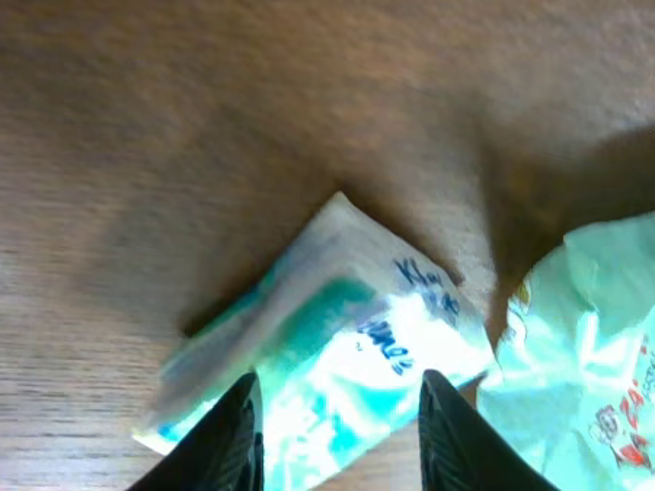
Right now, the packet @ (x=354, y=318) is 18mm from the gripper tips.
